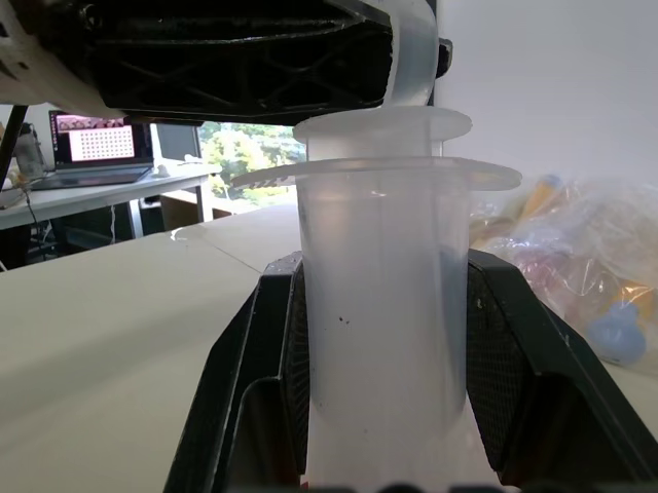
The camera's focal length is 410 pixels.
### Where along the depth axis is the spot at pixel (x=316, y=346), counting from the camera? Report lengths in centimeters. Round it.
about 8 cm

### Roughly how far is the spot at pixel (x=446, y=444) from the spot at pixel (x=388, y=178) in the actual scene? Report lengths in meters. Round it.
about 0.05 m

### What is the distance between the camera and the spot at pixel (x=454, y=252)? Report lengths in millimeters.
about 76 mm

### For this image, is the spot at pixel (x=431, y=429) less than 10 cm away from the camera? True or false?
true

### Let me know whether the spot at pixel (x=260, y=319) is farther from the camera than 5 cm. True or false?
true

